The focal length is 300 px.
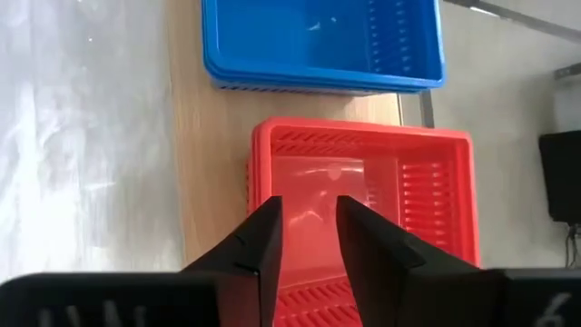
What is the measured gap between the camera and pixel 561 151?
1806 millimetres

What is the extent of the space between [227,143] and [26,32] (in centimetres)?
14.8

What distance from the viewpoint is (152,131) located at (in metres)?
0.220

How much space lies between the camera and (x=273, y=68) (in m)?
0.153

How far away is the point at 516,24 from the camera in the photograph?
2.040 meters

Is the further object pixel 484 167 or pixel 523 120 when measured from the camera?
pixel 523 120

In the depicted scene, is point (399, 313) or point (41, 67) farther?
point (41, 67)

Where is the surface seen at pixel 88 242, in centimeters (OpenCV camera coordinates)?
(-13.6, 5.4, 19.8)

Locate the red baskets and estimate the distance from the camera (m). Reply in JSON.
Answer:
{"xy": [363, 173], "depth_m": 0.258}

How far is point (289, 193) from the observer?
0.753 feet

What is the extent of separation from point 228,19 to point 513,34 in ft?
8.227

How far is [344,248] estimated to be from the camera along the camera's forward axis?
0.097 m

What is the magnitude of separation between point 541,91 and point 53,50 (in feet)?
8.994

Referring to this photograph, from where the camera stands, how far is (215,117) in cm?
20.6

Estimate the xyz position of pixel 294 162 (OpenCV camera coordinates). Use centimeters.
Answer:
(0.3, -0.1, 23.3)

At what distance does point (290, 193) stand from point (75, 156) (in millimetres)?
151

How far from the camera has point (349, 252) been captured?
9.2cm

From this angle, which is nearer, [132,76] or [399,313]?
[399,313]
